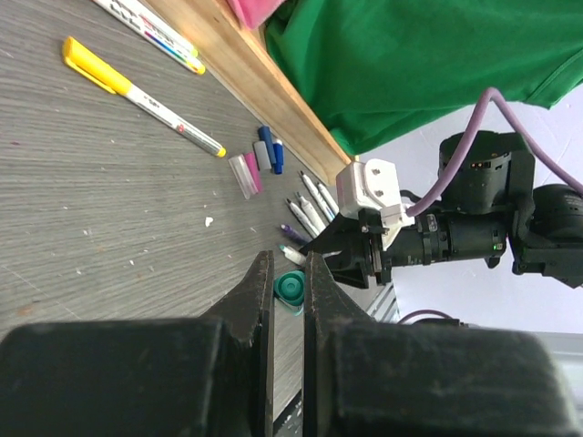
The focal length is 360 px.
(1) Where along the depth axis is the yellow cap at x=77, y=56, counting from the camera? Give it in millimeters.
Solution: 206 mm.
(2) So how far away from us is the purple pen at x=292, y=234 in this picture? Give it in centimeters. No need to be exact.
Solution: 41 cm.
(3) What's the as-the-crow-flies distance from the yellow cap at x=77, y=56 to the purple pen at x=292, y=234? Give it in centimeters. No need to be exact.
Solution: 26 cm.
